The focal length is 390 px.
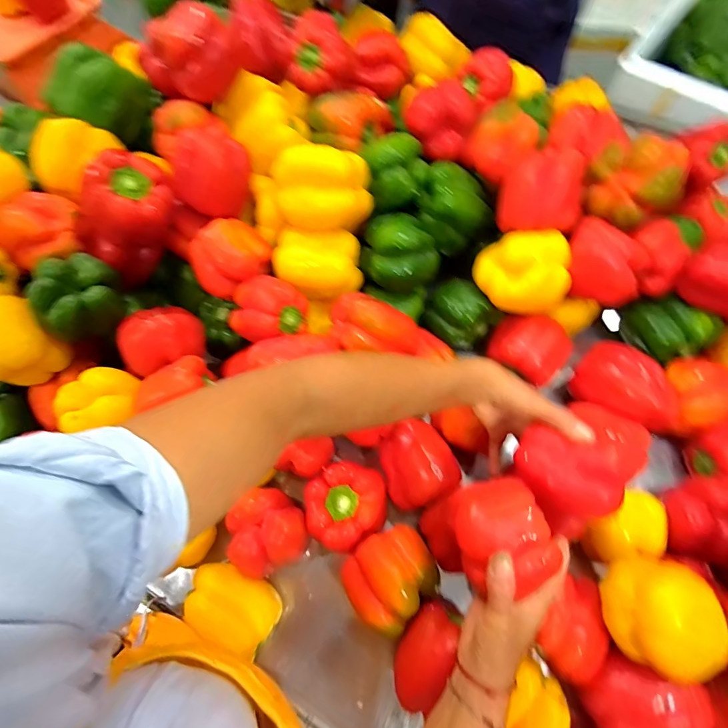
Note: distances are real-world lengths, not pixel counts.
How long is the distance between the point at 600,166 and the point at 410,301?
0.271m

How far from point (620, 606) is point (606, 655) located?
0.218 ft

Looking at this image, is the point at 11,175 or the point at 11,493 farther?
the point at 11,175

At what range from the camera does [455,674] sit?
0.331 meters

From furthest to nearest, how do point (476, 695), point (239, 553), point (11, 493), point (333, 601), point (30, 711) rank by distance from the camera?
point (333, 601), point (239, 553), point (476, 695), point (11, 493), point (30, 711)

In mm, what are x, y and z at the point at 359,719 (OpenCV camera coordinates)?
(-5, 382, 417)

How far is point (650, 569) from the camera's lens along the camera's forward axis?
1.158ft

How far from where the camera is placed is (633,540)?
410 millimetres

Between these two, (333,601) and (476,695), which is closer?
(476,695)

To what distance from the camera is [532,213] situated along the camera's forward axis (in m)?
0.447

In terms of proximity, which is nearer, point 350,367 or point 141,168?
point 350,367

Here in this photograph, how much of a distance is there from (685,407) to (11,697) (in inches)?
24.02

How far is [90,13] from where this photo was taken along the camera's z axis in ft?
2.453

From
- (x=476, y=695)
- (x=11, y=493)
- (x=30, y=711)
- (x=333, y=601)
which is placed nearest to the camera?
(x=30, y=711)

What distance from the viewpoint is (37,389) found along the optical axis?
0.503 meters

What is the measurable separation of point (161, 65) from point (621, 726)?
0.885m

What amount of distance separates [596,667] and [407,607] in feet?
0.605

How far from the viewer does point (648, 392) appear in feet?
1.486

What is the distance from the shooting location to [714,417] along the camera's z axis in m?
0.460

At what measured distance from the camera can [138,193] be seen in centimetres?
42.9

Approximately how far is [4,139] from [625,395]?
84.2 cm

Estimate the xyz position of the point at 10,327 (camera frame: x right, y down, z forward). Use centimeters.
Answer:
(-39.9, -4.2, 43.7)

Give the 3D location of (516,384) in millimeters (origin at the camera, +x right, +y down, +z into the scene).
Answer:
(145, 19, 370)
